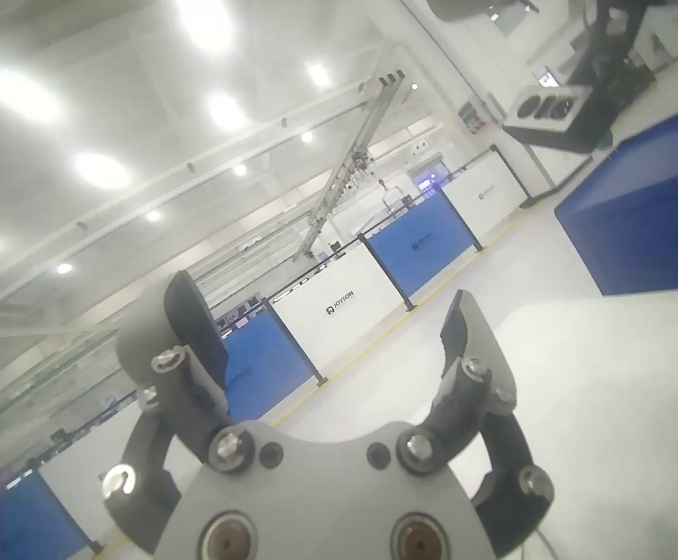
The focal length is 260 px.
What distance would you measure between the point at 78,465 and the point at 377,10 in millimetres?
7098

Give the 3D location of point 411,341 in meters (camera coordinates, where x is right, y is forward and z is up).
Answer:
(0.842, 2.590, -0.622)

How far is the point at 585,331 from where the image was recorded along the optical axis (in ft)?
1.270

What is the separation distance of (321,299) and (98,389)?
3.959 meters

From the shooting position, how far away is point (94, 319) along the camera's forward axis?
177.41 inches

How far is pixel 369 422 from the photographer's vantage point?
6.036ft

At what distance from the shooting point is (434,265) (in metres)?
3.558

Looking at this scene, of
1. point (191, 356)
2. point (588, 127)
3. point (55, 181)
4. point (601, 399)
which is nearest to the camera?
point (191, 356)

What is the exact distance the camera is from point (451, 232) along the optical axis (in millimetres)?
3616

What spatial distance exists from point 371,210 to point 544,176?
3.120 m

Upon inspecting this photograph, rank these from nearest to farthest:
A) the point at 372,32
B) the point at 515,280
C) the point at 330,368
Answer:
the point at 515,280
the point at 330,368
the point at 372,32

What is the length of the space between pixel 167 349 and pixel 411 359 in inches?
95.35

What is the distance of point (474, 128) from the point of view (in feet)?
12.674

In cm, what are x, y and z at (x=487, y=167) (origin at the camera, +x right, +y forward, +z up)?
(239.7, 375.0, 171.4)

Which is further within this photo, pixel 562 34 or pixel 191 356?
pixel 562 34

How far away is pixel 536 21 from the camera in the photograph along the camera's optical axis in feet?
13.276

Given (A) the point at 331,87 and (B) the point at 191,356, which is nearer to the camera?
(B) the point at 191,356

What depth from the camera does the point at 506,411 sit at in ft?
0.242

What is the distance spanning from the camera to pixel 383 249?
3.460 metres

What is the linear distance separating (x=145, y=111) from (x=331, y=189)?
144.51 inches

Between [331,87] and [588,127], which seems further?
[331,87]

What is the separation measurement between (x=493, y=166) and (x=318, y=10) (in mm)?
3705

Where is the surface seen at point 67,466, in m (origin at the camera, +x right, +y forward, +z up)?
(-2.691, 2.304, -1.911)
